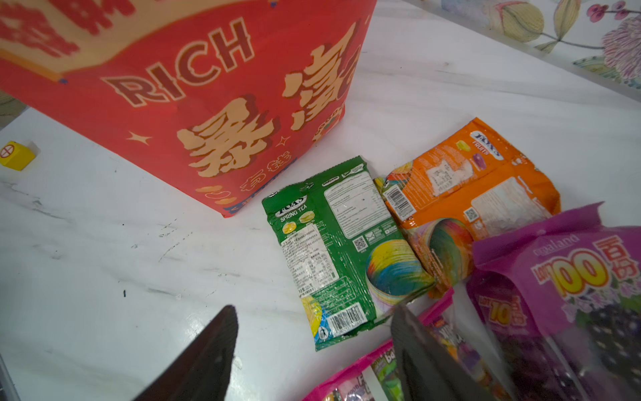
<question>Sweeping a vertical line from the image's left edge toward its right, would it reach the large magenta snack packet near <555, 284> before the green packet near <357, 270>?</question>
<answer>No.</answer>
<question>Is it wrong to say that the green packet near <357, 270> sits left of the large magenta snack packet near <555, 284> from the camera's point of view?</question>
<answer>No.</answer>
